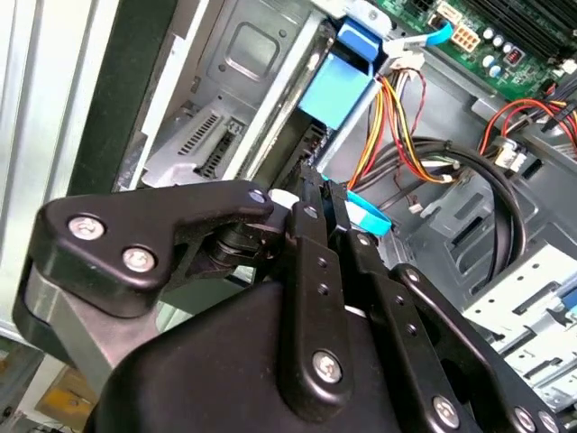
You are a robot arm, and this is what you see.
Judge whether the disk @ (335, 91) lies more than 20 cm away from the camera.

no

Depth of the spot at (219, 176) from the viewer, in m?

0.224 m

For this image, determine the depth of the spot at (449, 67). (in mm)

280 mm

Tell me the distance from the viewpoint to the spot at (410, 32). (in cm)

26.9 cm

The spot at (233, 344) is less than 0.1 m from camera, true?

yes

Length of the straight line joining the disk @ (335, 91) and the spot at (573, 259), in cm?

15.1 cm

